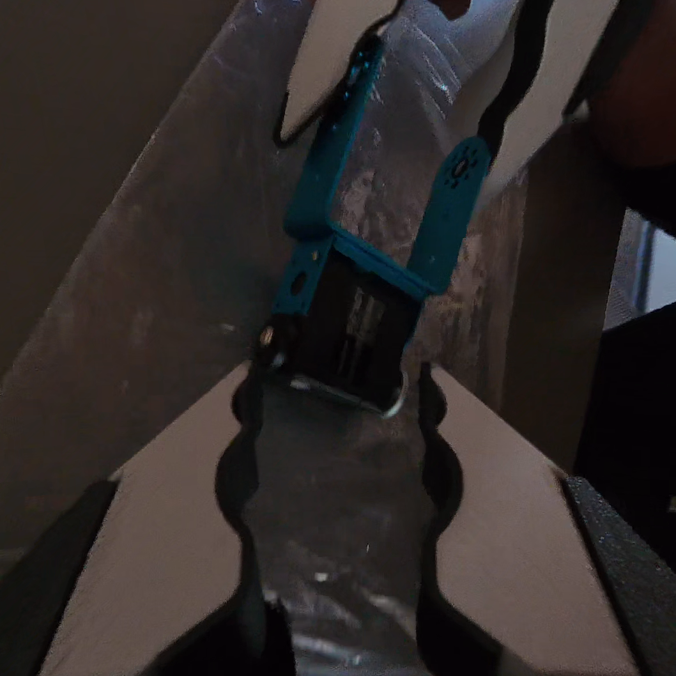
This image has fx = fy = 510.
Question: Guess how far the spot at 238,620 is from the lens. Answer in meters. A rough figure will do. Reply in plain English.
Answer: Looking through the camera, the spot at 238,620 is about 0.06 m away.

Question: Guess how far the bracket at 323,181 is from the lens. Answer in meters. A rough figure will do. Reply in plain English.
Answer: Looking through the camera, the bracket at 323,181 is about 0.16 m away.

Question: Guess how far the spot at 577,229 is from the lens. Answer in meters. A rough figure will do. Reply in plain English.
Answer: Looking through the camera, the spot at 577,229 is about 0.35 m away.

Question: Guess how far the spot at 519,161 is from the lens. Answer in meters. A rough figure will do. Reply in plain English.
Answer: Looking through the camera, the spot at 519,161 is about 0.20 m away.

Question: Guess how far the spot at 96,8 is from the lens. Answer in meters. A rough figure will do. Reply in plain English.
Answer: Looking through the camera, the spot at 96,8 is about 0.18 m away.

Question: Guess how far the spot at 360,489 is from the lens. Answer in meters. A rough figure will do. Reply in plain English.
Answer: Looking through the camera, the spot at 360,489 is about 0.18 m away.

